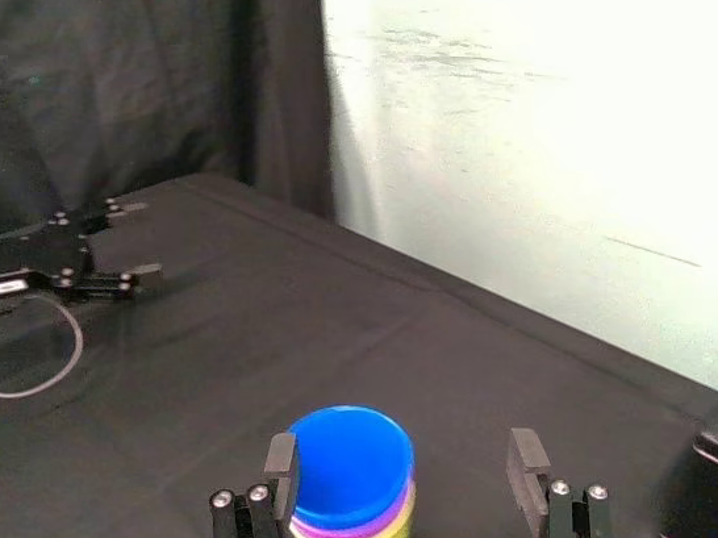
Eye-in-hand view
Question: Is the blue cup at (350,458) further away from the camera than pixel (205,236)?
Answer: no

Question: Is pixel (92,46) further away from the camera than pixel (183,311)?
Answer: yes

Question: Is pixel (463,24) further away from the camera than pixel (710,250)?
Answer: yes

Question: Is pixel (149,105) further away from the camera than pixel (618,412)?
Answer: yes

